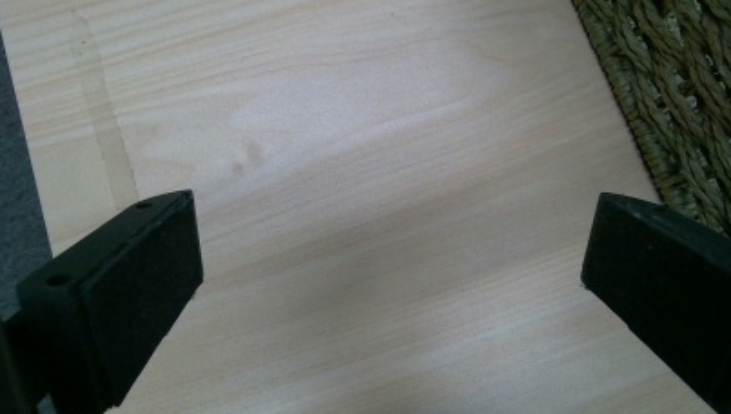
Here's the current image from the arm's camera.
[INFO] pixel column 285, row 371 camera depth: 0.146 metres.
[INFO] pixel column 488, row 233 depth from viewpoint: 0.155 metres.
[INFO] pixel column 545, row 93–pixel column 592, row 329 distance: 0.096 metres.
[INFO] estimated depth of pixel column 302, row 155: 0.157 metres.
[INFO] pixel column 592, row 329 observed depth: 0.152 metres.
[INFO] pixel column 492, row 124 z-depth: 0.161 metres.
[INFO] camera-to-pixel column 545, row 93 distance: 0.164 metres.
